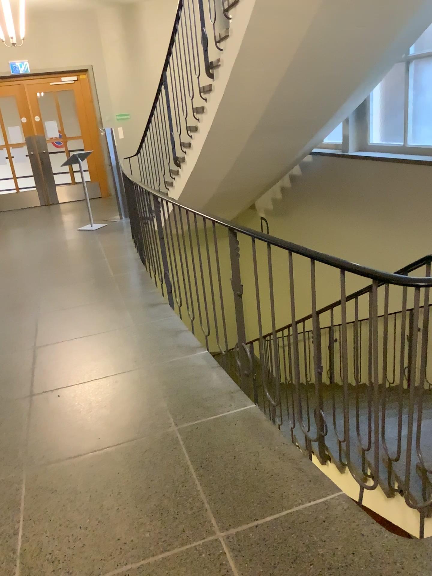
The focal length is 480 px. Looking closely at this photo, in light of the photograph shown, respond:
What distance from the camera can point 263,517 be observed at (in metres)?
1.74

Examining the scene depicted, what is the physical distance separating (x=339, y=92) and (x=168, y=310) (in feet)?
7.79

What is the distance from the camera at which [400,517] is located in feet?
6.69

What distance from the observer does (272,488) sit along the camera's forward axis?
187 centimetres

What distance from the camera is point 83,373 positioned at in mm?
2902

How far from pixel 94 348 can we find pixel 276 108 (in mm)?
2524

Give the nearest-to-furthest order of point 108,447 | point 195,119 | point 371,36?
point 108,447 < point 371,36 < point 195,119

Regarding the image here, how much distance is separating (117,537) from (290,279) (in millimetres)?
1172

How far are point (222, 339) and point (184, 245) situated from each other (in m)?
0.69

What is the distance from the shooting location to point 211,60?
13.2 feet

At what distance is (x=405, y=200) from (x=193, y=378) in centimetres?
304

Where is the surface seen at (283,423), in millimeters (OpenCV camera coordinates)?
(511, 1053, 3561)

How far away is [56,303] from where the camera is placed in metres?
4.12

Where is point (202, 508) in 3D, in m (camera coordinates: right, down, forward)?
(-0.05, 0.86, 1.81)

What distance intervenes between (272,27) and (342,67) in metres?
0.80

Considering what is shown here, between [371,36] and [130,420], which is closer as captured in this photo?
[130,420]

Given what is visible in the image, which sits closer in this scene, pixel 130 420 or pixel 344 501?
pixel 344 501

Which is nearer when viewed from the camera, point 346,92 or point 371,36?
point 371,36

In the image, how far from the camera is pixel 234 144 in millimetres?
4719

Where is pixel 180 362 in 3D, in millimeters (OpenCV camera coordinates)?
(-214, 492, 2916)

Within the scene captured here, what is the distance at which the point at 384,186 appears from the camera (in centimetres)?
478

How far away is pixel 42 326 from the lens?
3680mm

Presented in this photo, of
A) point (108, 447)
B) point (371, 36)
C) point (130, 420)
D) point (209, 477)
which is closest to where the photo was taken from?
point (209, 477)
